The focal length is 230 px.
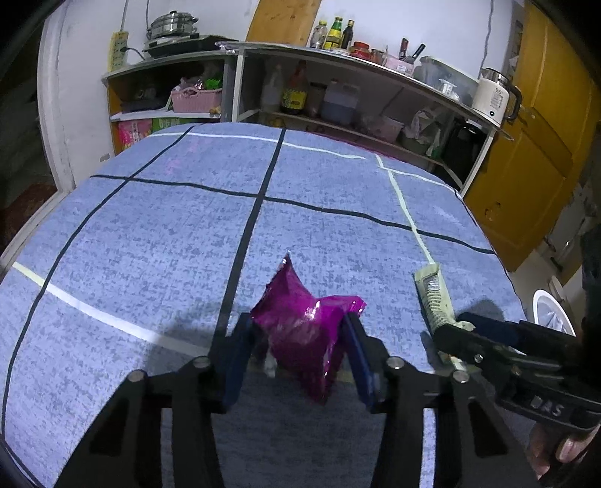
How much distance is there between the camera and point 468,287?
18.3 centimetres

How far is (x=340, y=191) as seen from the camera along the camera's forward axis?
0.823 ft

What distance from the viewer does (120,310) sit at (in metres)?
0.113

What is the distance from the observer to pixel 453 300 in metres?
0.170

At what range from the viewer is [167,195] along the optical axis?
195 millimetres

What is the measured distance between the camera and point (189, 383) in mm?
62

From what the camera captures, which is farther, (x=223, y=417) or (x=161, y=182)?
(x=161, y=182)

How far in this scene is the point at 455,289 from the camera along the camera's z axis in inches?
7.03

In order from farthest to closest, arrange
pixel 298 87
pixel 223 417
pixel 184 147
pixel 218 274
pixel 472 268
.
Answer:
pixel 298 87 → pixel 184 147 → pixel 472 268 → pixel 218 274 → pixel 223 417

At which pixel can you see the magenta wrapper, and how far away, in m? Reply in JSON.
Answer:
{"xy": [304, 330], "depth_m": 0.096}

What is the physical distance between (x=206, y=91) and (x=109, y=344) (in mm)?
897

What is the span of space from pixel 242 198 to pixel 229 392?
17.9cm

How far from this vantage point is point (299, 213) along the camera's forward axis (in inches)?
8.29

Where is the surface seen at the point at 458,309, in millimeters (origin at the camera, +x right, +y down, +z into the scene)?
(141, 45, 163)

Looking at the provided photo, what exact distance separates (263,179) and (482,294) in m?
0.268

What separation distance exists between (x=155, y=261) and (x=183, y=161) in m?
0.166

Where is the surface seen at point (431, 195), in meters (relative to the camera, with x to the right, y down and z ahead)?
(0.204, -0.096, 0.301)

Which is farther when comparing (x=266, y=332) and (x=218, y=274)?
(x=218, y=274)
